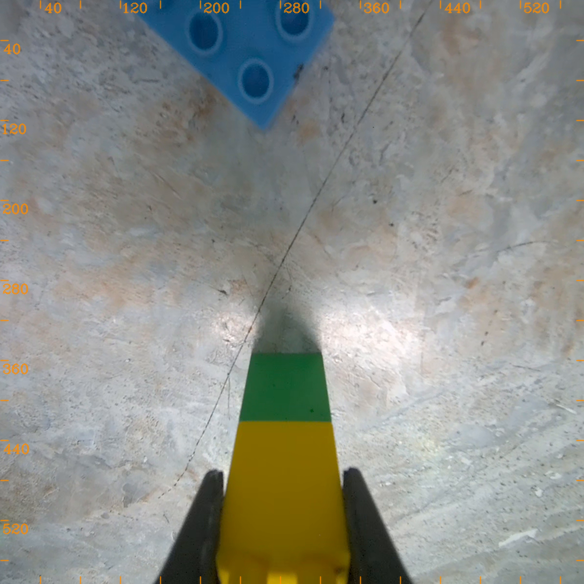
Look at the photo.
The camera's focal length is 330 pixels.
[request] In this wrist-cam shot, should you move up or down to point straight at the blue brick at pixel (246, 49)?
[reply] up
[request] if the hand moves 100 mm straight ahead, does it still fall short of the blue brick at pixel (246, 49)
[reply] nope
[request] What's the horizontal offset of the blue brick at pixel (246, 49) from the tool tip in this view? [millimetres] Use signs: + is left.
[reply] 10
